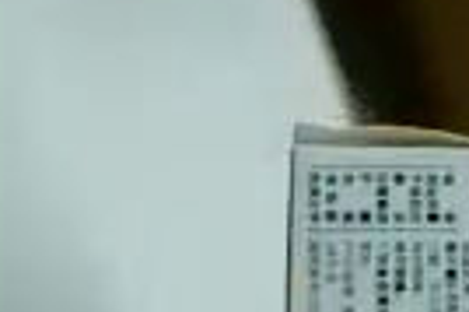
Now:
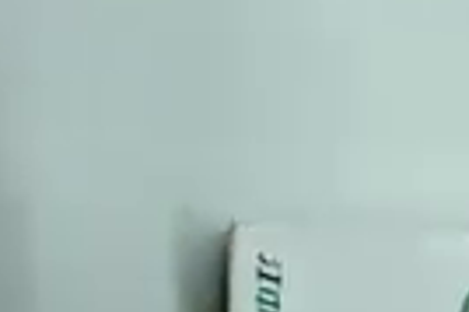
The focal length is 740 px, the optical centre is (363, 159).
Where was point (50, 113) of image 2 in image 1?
out of view
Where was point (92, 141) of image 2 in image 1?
out of view
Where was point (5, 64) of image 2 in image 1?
out of view
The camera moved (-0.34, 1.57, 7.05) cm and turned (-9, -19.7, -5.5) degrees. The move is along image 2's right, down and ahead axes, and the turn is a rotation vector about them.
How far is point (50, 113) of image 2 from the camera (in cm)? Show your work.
Same point in image 1: out of view, so can't triangulate
Depth by eye: about 15.5 cm
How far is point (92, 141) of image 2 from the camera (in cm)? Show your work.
Same point in image 1: out of view, so can't triangulate
Depth by eye: about 15.6 cm
